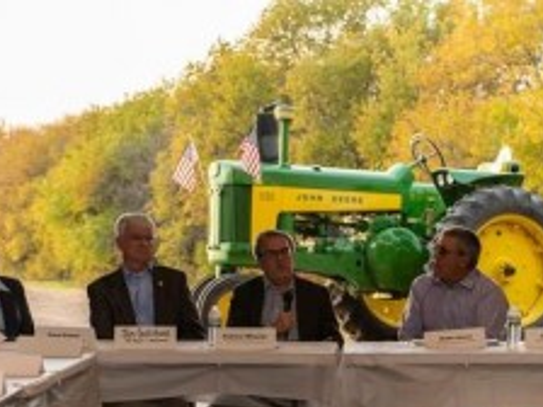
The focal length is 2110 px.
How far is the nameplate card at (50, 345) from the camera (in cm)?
795.7
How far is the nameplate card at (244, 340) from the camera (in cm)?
800.8
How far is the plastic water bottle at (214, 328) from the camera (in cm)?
812.5
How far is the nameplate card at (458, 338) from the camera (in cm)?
803.1
